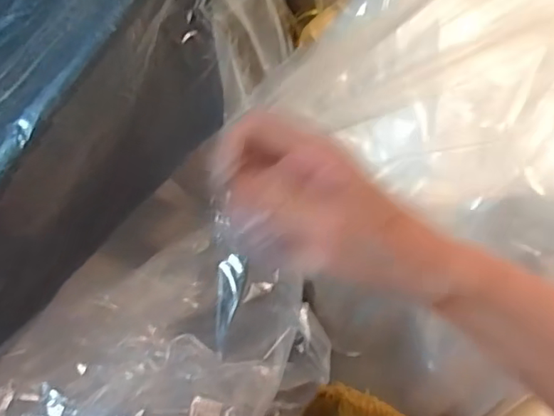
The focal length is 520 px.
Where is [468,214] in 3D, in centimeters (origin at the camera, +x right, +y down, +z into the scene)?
(25.6, 0.9, 66.9)

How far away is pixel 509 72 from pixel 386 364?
54.6 centimetres

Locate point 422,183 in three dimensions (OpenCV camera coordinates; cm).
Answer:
(20.1, -3.3, 69.5)

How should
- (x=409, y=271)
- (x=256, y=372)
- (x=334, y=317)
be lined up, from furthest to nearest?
(x=334, y=317) > (x=256, y=372) > (x=409, y=271)

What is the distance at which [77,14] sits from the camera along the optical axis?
1.407 ft

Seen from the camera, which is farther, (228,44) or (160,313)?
(160,313)

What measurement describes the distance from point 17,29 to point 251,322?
13.53 inches

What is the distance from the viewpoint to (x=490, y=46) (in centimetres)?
71.0

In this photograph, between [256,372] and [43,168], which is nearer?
[43,168]

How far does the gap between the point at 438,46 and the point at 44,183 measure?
55.0 centimetres

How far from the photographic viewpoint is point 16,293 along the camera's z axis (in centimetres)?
45.6

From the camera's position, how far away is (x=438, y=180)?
68.7 centimetres

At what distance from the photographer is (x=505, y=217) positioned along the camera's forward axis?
646 mm

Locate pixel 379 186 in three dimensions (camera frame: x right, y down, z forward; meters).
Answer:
(0.054, -0.011, 0.267)

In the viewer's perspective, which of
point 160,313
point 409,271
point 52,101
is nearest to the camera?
point 409,271

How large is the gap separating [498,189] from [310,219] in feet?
1.556

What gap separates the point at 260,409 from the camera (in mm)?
487

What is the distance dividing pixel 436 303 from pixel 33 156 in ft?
1.006

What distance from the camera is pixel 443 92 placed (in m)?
0.700

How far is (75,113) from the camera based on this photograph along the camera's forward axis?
16.65 inches

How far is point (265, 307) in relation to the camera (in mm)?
578

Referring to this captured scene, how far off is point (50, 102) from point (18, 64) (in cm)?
4.2
